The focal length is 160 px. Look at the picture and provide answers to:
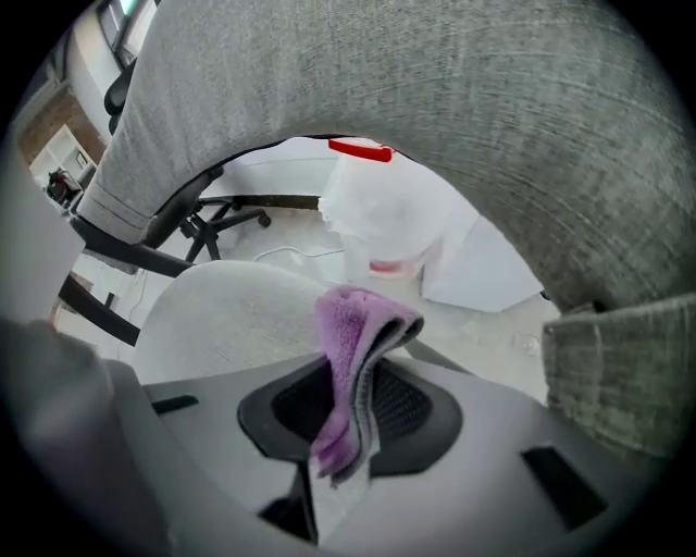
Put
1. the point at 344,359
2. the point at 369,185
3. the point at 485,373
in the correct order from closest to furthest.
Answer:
the point at 344,359 < the point at 369,185 < the point at 485,373

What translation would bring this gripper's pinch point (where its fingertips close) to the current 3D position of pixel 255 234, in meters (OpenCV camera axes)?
(-0.553, -0.288, 0.761)

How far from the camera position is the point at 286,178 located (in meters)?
0.751

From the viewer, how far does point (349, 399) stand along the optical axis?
8.5 centimetres

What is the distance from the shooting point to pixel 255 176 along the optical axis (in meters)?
0.775

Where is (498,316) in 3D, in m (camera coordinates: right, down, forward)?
(0.617, 0.174, 0.537)

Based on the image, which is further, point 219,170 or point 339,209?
point 219,170

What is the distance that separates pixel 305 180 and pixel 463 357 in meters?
1.037

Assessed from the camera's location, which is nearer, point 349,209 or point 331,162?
point 349,209

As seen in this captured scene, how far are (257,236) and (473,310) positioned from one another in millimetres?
1132

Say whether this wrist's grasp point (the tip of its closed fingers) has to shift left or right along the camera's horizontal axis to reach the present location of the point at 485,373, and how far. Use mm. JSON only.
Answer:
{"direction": "right", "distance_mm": 526}

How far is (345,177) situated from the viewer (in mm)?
266

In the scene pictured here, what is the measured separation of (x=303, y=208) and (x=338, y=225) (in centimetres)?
68.7

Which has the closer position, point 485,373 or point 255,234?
point 485,373

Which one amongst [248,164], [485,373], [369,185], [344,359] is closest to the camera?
[344,359]

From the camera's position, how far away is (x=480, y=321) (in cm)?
54.1

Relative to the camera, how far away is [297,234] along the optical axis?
2.726ft

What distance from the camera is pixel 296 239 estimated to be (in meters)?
0.817

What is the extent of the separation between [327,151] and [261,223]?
551 mm

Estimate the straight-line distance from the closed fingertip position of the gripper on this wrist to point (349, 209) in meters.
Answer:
0.266

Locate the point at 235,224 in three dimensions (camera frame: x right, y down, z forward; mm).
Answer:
(-652, -282, 796)

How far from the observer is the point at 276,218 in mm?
903

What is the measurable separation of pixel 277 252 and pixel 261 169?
0.468 m

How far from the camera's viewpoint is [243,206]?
1011 mm

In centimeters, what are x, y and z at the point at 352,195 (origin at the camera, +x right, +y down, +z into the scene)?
(0.4, -14.5, 28.2)

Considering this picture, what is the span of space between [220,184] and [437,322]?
59.00 inches

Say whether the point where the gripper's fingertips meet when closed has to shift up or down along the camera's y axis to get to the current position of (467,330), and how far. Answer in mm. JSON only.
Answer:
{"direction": "down", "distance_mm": 162}
